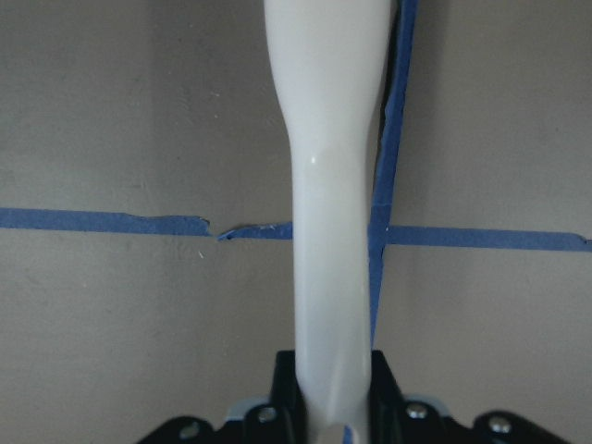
Operator: What's the depth to the point at (209, 203)? Answer in inches. Answer in JSON.
Robot: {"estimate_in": 8.0}
Operator: Looking at this photo, what's the depth of the point at (425, 284)? Answer in inches. Answer in JSON.
Robot: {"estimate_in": 8.8}
Operator: Report the depth value at the point at (464, 256). Answer in inches. Answer in JSON.
Robot: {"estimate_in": 8.6}
